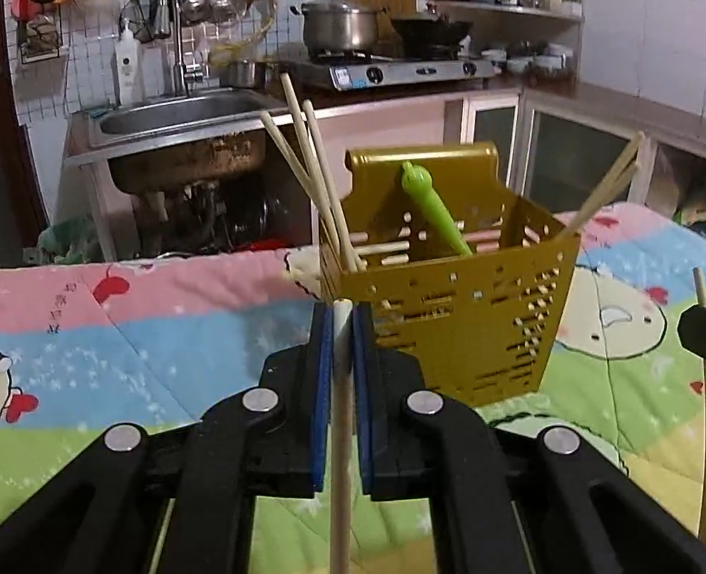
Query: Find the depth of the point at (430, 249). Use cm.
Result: Looking through the camera, the point at (430, 249) is about 30.3 cm away.
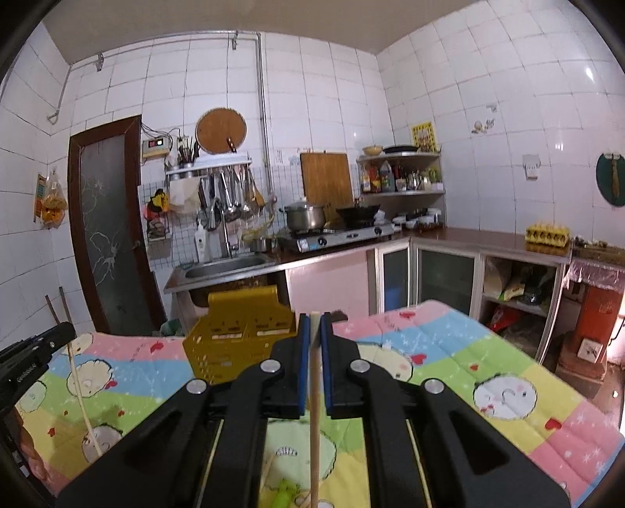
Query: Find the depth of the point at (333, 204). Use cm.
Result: Looking through the camera, the point at (333, 204) is about 189.6 cm away.
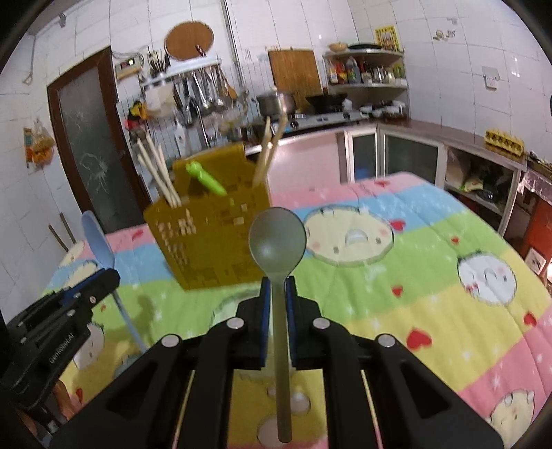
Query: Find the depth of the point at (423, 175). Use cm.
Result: Looking through the camera, the point at (423, 175) is about 112.2 cm away.
